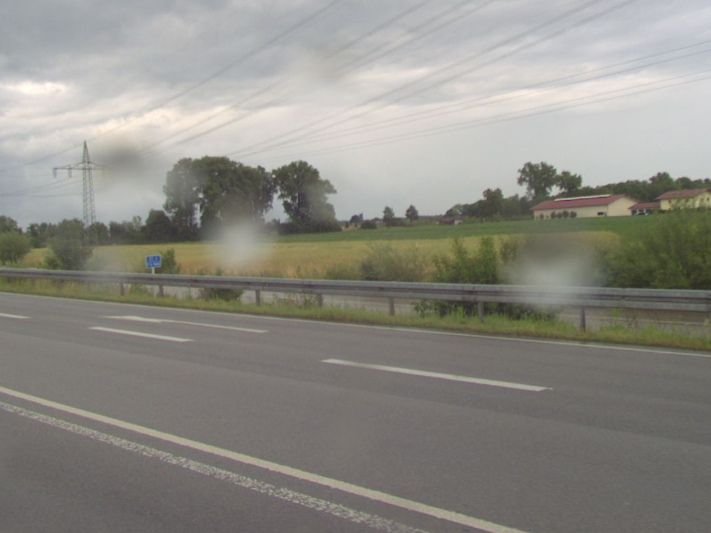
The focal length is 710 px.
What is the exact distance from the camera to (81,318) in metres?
15.3

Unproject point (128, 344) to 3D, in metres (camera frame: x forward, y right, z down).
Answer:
(11.09, -3.62, 1.21)

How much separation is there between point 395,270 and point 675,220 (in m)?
14.6

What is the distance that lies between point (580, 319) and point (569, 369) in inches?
151

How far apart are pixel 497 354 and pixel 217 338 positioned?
466cm

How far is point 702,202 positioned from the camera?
30259 millimetres

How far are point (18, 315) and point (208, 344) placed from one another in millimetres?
7636

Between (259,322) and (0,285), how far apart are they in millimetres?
16418

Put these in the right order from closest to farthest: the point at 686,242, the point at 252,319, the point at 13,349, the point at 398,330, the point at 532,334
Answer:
the point at 13,349, the point at 532,334, the point at 398,330, the point at 252,319, the point at 686,242

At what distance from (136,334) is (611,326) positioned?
829 cm

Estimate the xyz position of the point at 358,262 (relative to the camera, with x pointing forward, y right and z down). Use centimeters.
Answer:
(4629, 10, -22)

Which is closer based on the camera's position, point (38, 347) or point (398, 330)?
point (38, 347)

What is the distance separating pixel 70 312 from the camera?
16.6m

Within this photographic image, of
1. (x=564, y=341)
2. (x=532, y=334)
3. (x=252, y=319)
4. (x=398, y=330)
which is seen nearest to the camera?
(x=564, y=341)

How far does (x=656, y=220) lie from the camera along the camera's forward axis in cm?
3048

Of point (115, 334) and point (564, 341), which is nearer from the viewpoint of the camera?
point (564, 341)

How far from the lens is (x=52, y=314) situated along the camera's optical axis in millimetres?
16220

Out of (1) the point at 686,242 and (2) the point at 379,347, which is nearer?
(2) the point at 379,347

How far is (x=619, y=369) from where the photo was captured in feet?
28.1

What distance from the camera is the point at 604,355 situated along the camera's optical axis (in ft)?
32.7

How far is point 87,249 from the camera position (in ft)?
108

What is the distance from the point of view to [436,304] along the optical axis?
16.2m

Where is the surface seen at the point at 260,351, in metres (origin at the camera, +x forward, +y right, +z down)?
(10.18, -1.38, 1.19)
